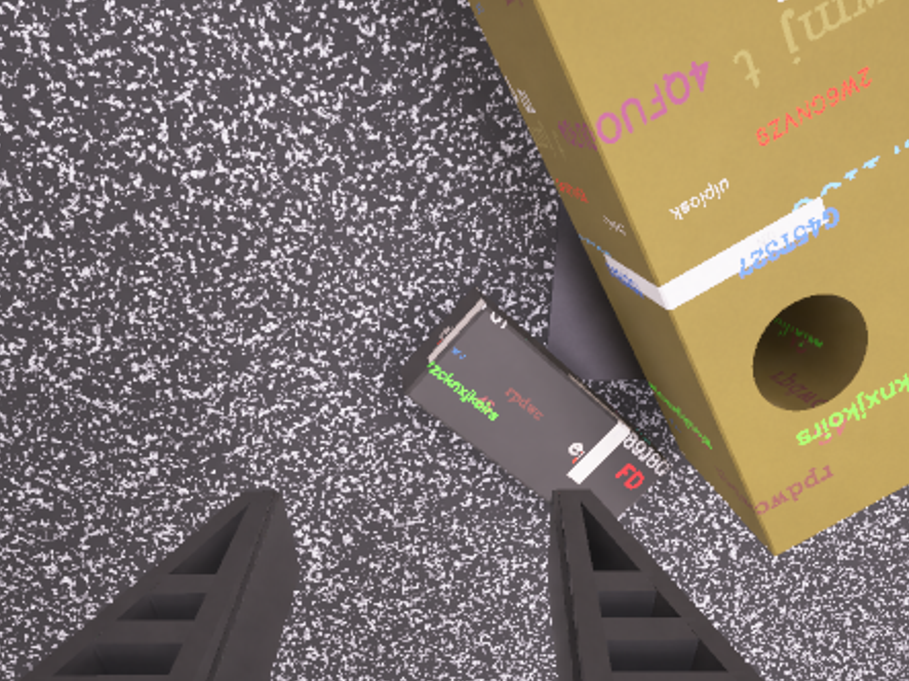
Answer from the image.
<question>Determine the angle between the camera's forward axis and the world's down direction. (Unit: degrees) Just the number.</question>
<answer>20</answer>
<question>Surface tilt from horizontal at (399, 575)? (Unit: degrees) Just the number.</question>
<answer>0</answer>
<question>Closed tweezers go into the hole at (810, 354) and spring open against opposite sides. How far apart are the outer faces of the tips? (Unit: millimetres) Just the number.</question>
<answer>23</answer>
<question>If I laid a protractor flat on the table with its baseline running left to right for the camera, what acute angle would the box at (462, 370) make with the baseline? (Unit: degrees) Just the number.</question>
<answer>42</answer>
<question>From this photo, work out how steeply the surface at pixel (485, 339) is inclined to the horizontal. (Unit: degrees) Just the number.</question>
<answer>0</answer>
